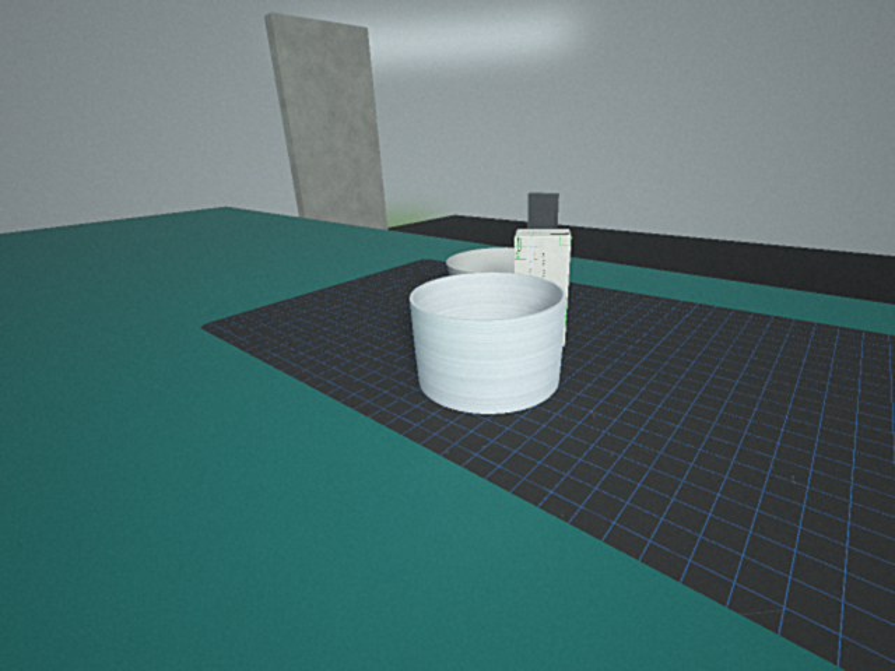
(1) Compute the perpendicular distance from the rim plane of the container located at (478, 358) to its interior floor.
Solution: 0.064 metres.
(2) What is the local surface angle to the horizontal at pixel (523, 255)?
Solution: 90°.
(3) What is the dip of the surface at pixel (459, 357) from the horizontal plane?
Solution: 89°.
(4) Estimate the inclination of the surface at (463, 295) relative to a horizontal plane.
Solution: 89°.
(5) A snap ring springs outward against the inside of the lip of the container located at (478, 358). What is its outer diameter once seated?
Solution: 0.104 metres.
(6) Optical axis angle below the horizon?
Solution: 23°.
